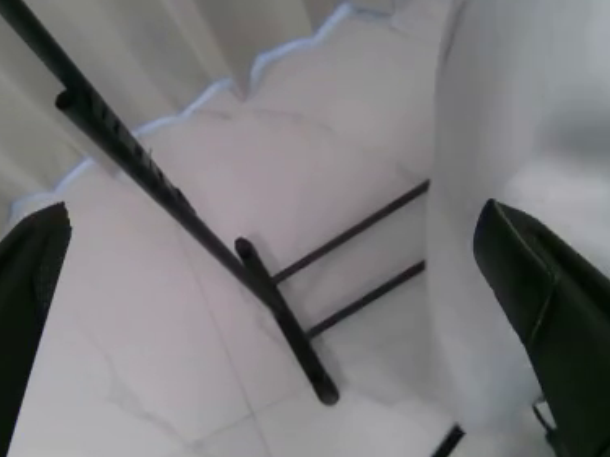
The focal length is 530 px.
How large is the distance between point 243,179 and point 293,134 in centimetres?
16.8

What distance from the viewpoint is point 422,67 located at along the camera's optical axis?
132.0 cm

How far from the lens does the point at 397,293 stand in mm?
1097

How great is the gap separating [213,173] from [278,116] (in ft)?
0.720

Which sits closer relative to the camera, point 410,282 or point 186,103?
point 410,282

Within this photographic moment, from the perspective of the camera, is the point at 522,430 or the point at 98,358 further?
the point at 98,358

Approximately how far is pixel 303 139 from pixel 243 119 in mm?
179

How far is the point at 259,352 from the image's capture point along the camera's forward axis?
109.8cm

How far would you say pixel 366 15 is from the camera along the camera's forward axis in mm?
1429

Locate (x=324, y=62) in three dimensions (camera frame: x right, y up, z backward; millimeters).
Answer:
(46, 428, -1392)

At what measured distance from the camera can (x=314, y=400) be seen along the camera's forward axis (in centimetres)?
103.7

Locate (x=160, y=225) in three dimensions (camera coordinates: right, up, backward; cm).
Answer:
(-35.9, 0.8, -127.9)

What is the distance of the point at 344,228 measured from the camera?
3.867 ft

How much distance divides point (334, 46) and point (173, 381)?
92.8 cm

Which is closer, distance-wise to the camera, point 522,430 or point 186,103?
point 522,430

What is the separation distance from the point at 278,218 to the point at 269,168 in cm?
14.1

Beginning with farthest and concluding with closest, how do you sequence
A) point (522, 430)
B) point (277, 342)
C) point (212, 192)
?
point (212, 192)
point (277, 342)
point (522, 430)

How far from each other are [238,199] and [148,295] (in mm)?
311

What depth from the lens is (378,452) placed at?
3.211 feet

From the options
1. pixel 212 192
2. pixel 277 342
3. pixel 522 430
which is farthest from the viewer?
pixel 212 192

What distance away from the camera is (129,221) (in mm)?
1304

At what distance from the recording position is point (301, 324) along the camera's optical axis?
110.8cm

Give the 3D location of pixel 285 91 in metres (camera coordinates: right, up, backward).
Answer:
(-0.054, 0.353, -1.378)
